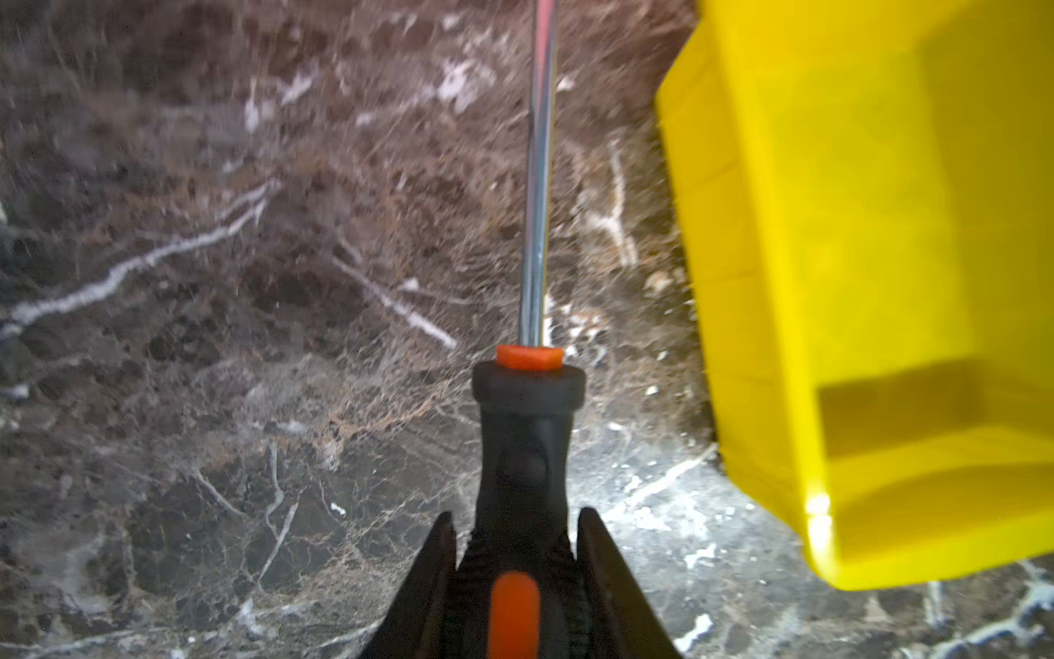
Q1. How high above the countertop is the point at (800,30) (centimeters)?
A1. 3.0 cm

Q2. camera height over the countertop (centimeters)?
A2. 21.6 cm

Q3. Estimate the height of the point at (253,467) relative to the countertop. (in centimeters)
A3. 0.0 cm

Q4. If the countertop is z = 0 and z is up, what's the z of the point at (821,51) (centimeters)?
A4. 1.8 cm

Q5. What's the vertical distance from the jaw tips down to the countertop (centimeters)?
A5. 12.1 cm

